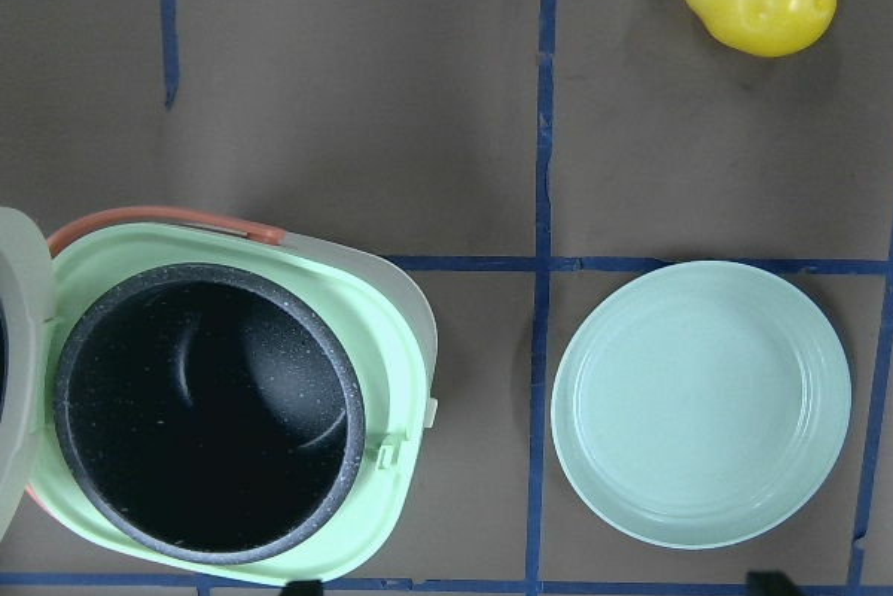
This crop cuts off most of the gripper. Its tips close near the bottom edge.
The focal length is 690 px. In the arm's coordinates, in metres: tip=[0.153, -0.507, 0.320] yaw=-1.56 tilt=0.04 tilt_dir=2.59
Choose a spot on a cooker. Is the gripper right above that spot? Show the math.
Cooker: at (222, 416)
Where the gripper would land: (509, 363)
Error right in the picture: about -0.174 m
Error up in the picture: about -0.019 m
Picture right, in the arm's axes = (cos(yaw), sin(yaw)) = (cos(-1.56), sin(-1.56)) = (0.011, -1.000)
Picture up, in the arm's axes = (-sin(yaw), cos(yaw)) = (1.000, 0.011)
Move = error right * picture right + error up * picture up = -0.174 * (0.011, -1.000) + (-0.019) * (1.000, 0.011) = (-0.021, 0.174) m
Goal = tip + move = (0.153, -0.507) + (-0.021, 0.174) = (0.132, -0.333) m
Distance to move = sqrt((-0.021)^2 + 0.174^2) = 0.175 m
Lined up (within 0.02 m)? 0.175 >= 0.02, so no
